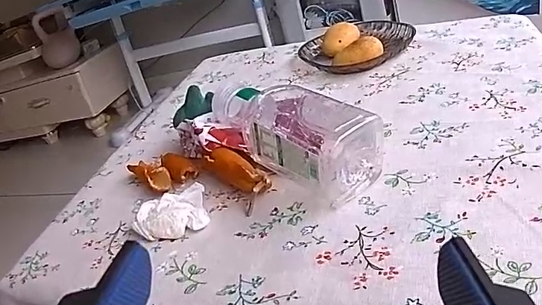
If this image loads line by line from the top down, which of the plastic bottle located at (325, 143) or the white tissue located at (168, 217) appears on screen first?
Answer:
the plastic bottle
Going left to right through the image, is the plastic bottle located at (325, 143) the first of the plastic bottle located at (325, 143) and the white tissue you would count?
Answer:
no
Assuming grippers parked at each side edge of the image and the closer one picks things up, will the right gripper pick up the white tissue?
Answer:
no
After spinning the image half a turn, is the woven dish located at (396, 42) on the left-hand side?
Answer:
yes
